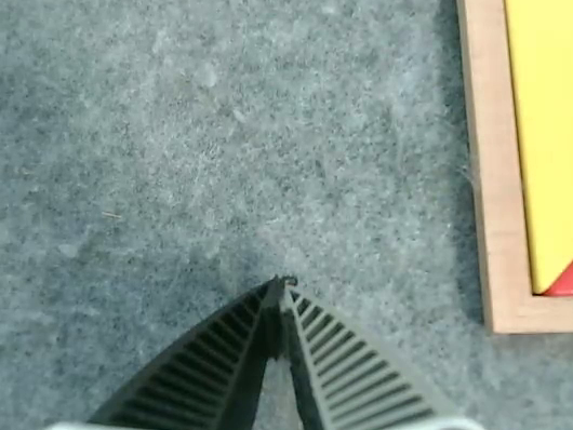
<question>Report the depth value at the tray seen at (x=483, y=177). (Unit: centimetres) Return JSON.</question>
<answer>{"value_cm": 12.4}</answer>
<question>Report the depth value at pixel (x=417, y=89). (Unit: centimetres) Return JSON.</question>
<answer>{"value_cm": 13.8}</answer>
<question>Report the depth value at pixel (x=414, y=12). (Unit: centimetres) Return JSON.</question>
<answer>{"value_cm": 14.1}</answer>
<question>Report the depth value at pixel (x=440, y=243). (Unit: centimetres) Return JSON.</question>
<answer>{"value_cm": 13.3}</answer>
